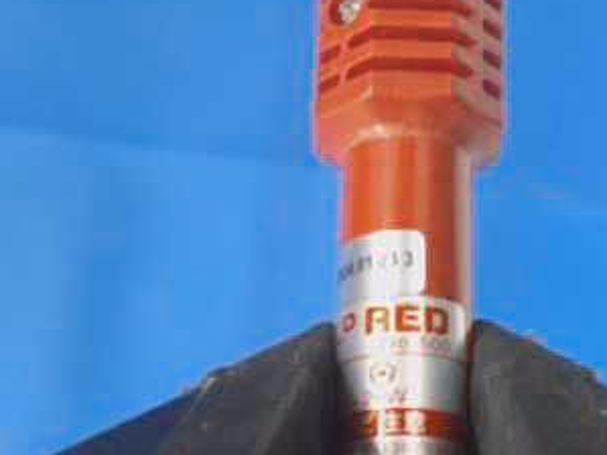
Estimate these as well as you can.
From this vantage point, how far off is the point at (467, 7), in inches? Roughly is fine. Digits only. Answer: 6
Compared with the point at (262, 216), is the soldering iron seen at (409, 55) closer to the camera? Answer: yes
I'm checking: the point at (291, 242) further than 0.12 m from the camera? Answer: yes
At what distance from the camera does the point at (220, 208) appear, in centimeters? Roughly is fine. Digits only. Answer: 27
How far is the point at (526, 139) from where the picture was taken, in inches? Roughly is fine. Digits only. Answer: 10
